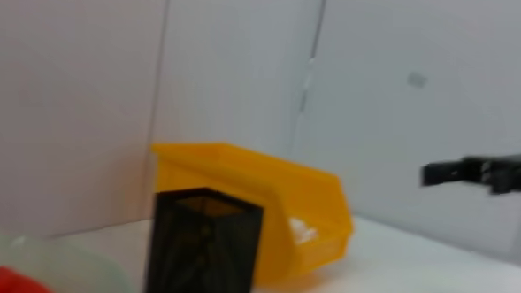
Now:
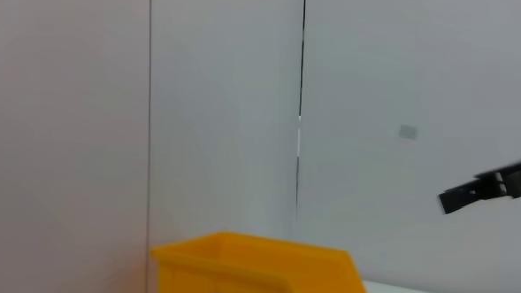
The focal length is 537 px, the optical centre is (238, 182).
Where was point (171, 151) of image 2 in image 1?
[183, 55]
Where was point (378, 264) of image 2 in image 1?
[368, 198]
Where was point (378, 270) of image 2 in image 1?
[367, 204]
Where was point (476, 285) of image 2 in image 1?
[458, 229]
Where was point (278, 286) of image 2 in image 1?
[267, 191]
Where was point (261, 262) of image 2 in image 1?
[256, 174]
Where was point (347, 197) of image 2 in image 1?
[349, 131]
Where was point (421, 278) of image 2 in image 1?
[407, 216]
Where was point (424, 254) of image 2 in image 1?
[414, 194]
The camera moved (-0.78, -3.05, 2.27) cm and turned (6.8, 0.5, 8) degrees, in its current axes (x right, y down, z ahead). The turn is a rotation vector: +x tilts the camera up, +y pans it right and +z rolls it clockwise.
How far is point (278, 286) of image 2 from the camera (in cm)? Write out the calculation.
In image 1: (267, 191)
Lens distortion: small
With the camera's turn undone = (267, 191) rotated by (-6.8, -0.5, -8) degrees = (268, 251)
Shift in y = 251 - 286 = -35 px
Pixels from centre = 251 - 182 = 69 px
Depth = (focal length · move down - pixels from centre · move ahead) / shift = (537 · (-3.05) - 69 · 2.27) / (-35) = (-1637.85 - 156.63) / (-35) = -1794.48 / (-35) = 51.3 cm
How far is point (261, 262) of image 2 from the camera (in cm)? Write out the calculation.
In image 1: (256, 174)
Lens distortion: small
With the camera's turn undone = (256, 174) rotated by (-6.8, -0.5, -8) degrees = (255, 236)
Shift in y = 236 - 262 = -26 px
Pixels from centre = 236 - 182 = 54 px
Depth = (focal length · move down - pixels from centre · move ahead) / shift = (537 · (-3.05) - 54 · 2.27) / (-26) = (-1637.85 - 122.58) / (-26) = -1760.43 / (-26) = 67.7 cm
